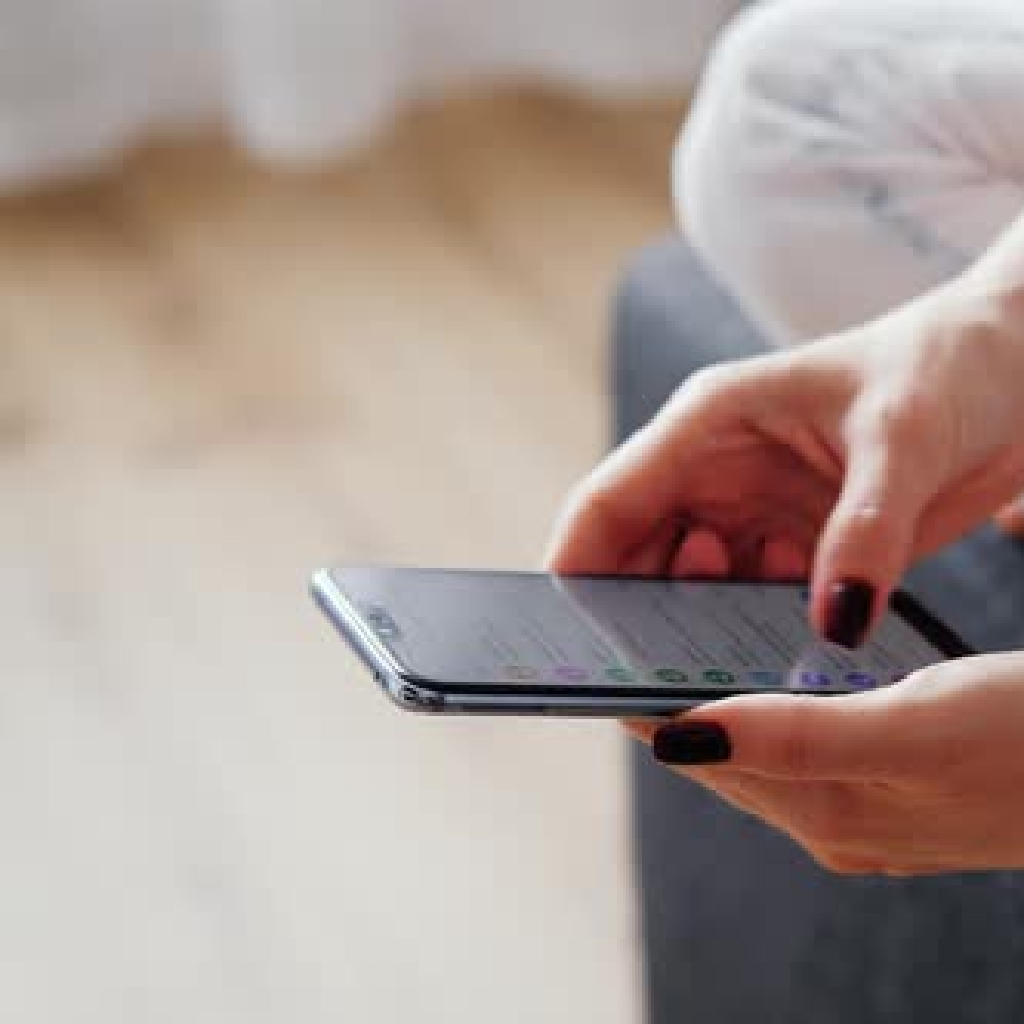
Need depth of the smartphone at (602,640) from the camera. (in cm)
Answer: approx. 82.7 centimeters
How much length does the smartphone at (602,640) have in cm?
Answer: approx. 14.6 centimeters
